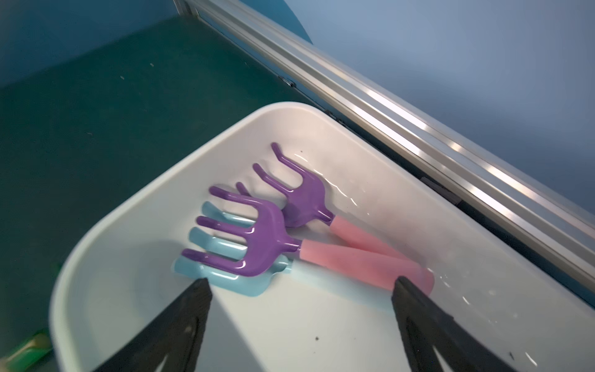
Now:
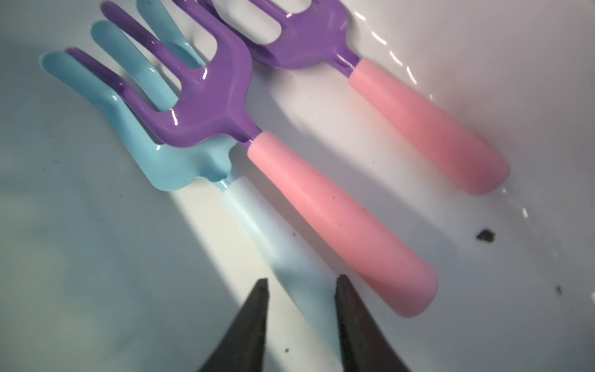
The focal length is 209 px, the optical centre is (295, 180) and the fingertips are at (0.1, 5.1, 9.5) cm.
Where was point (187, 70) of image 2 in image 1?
[245, 230]
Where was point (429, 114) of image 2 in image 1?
[381, 244]
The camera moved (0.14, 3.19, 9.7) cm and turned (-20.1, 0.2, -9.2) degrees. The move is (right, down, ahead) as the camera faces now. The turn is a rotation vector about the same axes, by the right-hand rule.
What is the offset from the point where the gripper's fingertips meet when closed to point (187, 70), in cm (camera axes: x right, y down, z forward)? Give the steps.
Same point in image 1: (245, 230)
Lens distortion: small, but non-square pixels can throw off triangulation
Depth ≈ 11.8 cm
Right of the camera ≈ -6.2 cm
Down from the camera ≈ -5.8 cm
Offset = (right, down, depth) - fingertips = (-6.2, -5.8, 11.8) - (0.1, 5.1, 9.5) = (-6.3, -10.9, 2.3) cm
Is that point where the fingertips would close? no
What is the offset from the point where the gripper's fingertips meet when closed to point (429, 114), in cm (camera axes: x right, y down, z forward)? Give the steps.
Same point in image 1: (381, 244)
Lens distortion: small, but non-square pixels can throw off triangulation
Depth ≈ 11.7 cm
Right of the camera ≈ 7.5 cm
Down from the camera ≈ -3.4 cm
Offset = (right, down, depth) - fingertips = (7.5, -3.4, 11.7) - (0.1, 5.1, 9.5) = (7.4, -8.5, 2.2) cm
Is that point where the fingertips would close? no
